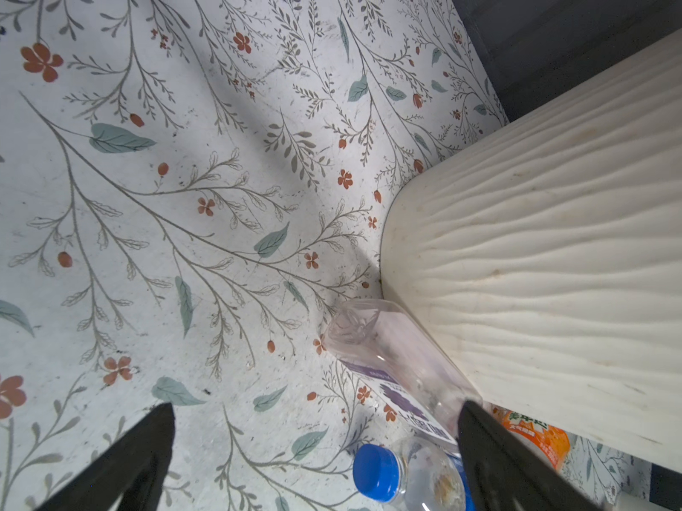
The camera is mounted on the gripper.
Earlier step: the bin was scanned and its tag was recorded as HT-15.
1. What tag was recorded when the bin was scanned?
The recorded tag was HT-15.
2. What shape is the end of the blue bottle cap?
Round
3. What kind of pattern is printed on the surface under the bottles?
Floral
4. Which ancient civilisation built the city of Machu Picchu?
Machu Picchu was built by the Inca civilisation.
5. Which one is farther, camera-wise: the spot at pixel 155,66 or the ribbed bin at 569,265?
spot at pixel 155,66
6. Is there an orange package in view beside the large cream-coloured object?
Yes, there is.
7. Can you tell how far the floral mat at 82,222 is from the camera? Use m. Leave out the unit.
0.146
